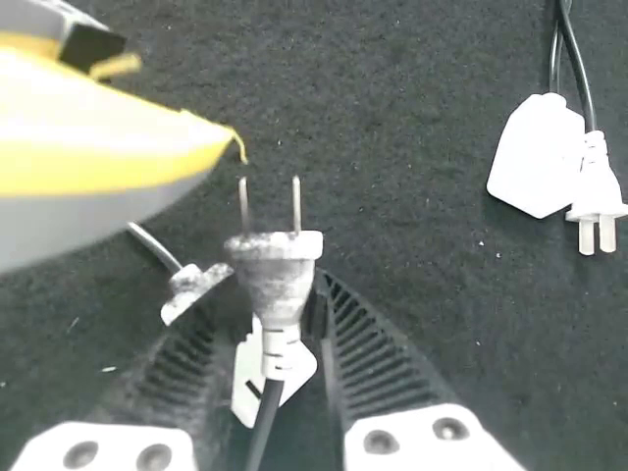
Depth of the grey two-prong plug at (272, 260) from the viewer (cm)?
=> The grey two-prong plug at (272, 260) sits about 11 centimeters away.
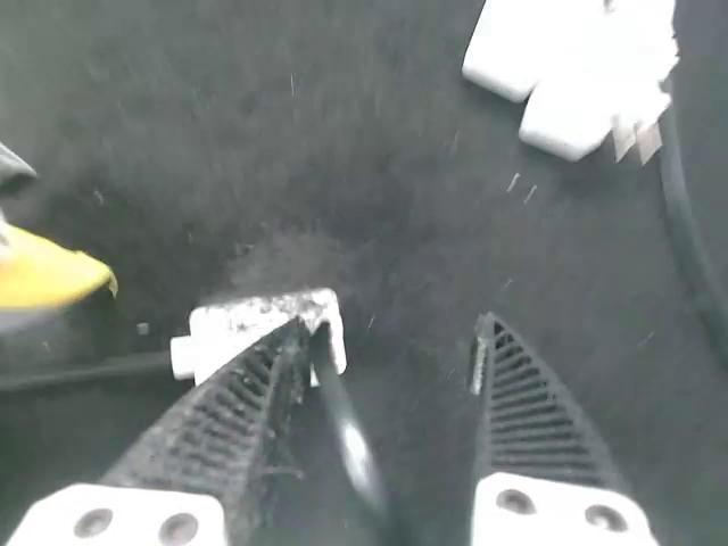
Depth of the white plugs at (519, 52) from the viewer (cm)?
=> The white plugs at (519, 52) sits about 19 centimeters away.
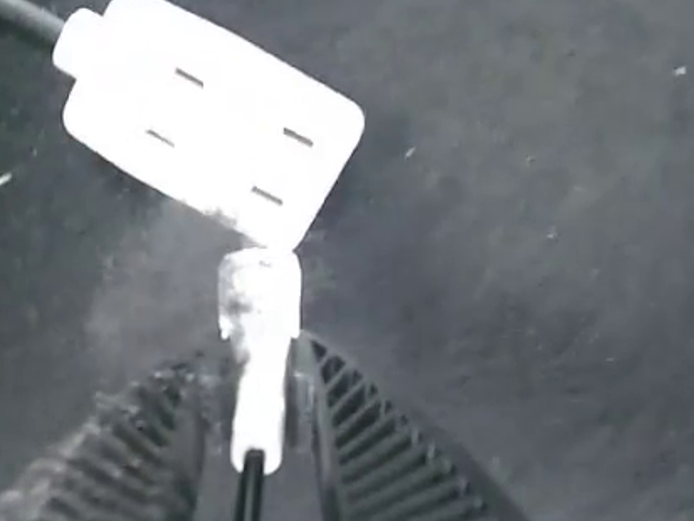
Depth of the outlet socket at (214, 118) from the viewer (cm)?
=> The outlet socket at (214, 118) sits about 15 centimeters away.
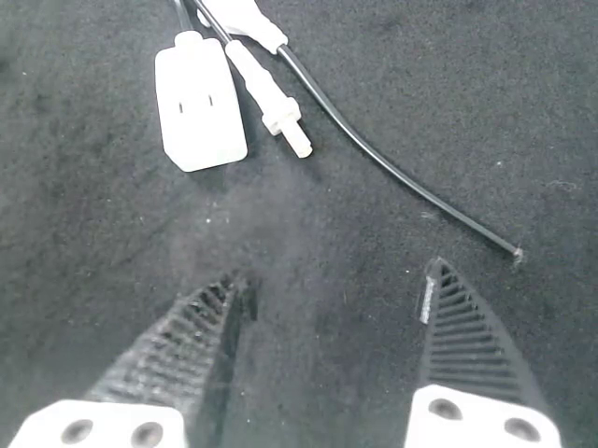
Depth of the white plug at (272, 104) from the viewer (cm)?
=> The white plug at (272, 104) sits about 16 centimeters away.
